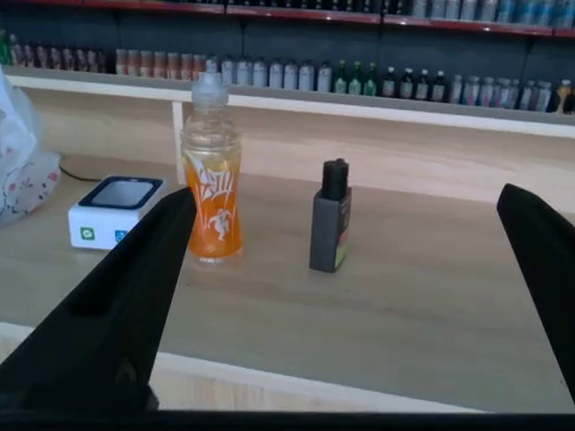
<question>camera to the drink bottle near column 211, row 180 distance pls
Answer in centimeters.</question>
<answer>44.9 cm</answer>
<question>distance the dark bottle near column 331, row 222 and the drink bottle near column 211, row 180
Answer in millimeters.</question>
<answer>148 mm</answer>
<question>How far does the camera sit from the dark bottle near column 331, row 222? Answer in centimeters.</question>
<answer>47.1 cm</answer>
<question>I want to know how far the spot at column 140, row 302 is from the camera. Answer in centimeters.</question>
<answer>8.8 cm</answer>
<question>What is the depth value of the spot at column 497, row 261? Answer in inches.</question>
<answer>21.8 in</answer>
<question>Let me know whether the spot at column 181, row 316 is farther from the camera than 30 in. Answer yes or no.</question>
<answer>no</answer>
